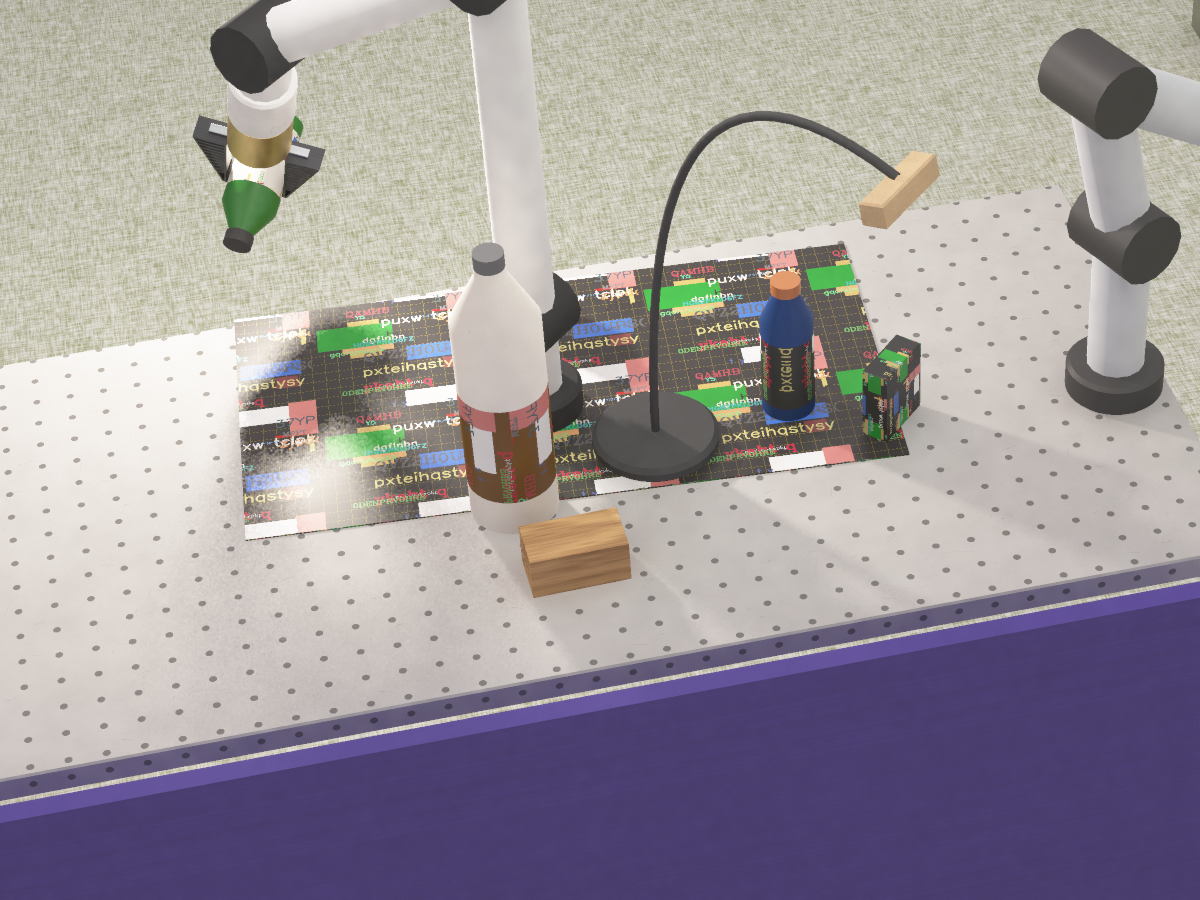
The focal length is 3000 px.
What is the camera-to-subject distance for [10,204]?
177.49 inches

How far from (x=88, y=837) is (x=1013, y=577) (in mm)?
897

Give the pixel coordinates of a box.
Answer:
(891,387)

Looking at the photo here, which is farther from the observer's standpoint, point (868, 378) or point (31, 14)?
point (31, 14)

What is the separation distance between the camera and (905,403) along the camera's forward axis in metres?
2.994

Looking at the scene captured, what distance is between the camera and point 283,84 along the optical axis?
2892 mm

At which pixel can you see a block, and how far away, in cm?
(575, 552), 283.1 cm

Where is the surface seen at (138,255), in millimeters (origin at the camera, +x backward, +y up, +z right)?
(-4392, 285, -676)

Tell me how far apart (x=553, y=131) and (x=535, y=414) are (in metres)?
1.784

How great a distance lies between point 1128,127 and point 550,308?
0.593 m

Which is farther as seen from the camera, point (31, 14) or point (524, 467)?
point (31, 14)

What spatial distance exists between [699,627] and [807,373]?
1.063 ft

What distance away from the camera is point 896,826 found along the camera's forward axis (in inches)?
108.86

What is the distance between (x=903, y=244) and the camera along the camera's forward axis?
3233 millimetres

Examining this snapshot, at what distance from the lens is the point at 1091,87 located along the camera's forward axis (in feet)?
8.934

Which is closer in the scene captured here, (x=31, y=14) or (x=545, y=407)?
(x=545, y=407)

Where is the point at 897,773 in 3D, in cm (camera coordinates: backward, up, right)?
(-271.8, -29.3, 27.0)

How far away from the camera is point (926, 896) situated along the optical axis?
111.75 inches

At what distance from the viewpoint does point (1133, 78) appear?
272.5 centimetres
